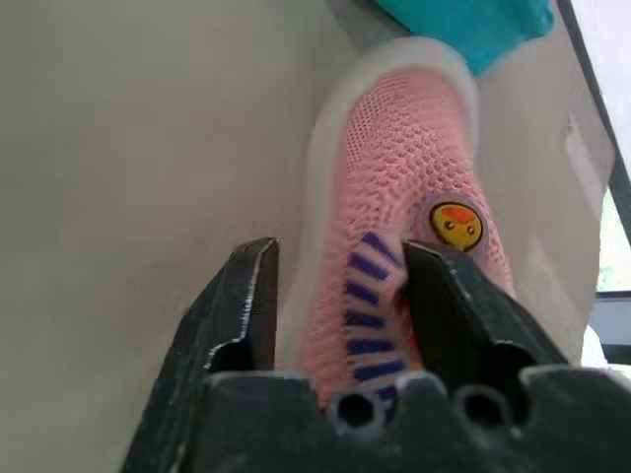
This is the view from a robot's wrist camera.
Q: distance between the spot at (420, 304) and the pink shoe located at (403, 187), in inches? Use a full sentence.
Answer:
From the spot at (420, 304) to the pink shoe located at (403, 187) it is 1.6 inches.
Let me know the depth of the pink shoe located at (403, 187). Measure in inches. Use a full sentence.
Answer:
From the viewpoint of this photo, the pink shoe located at (403, 187) is 4.6 inches away.
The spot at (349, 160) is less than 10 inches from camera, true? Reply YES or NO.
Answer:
YES
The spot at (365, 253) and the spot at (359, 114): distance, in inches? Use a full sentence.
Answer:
The spot at (365, 253) and the spot at (359, 114) are 2.2 inches apart.
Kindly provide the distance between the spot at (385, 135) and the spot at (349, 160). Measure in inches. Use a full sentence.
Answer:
The distance separating the spot at (385, 135) and the spot at (349, 160) is roughly 0.6 inches.
